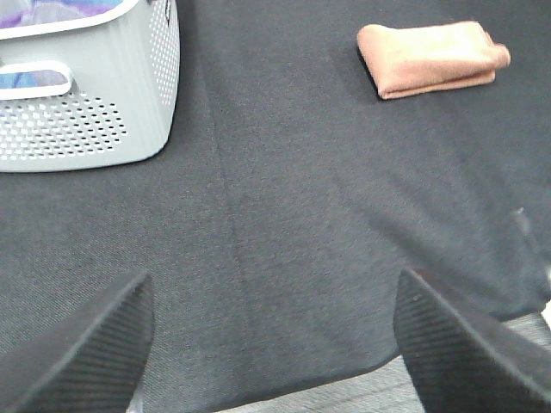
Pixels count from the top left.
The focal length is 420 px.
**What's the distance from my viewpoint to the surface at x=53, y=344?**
Roughly 7.9 cm from the viewpoint.

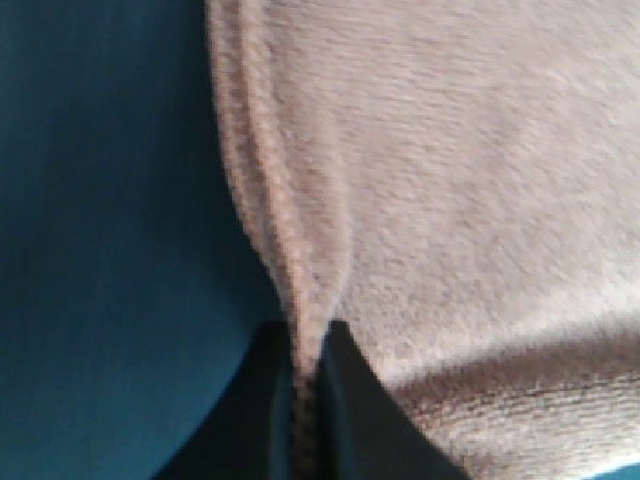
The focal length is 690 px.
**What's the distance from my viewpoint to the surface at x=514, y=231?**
Roughly 13.2 cm from the viewpoint.

